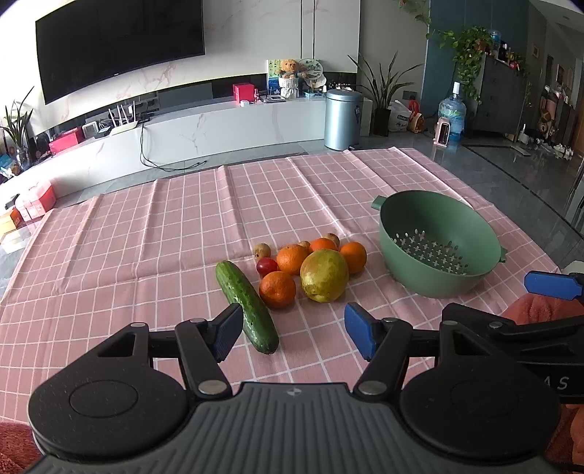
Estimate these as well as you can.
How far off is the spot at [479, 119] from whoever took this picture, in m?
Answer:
Somewhere near 2.163 meters.
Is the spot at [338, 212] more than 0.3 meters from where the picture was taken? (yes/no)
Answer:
Yes
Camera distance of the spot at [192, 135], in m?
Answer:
Somewhere near 1.598 meters.
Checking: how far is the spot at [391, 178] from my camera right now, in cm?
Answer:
Depth: 62.2 centimeters.
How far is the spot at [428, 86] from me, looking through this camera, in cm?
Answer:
It's roughly 211.6 centimeters from the lens.
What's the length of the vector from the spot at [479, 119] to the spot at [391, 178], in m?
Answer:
About 2.596 meters, straight-line.
